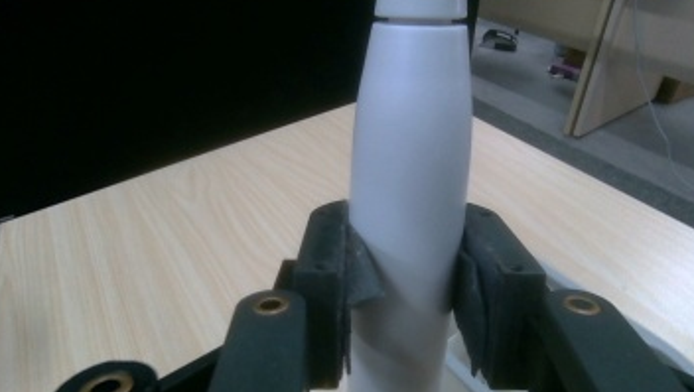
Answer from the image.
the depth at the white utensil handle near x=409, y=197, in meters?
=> 0.08 meters
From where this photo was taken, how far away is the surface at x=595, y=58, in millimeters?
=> 1529 millimeters
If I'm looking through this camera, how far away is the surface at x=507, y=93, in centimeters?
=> 209 centimeters
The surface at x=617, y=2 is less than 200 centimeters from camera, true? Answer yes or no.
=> Yes
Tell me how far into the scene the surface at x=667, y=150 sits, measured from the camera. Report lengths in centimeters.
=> 164 centimeters
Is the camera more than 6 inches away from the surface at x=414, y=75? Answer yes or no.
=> No
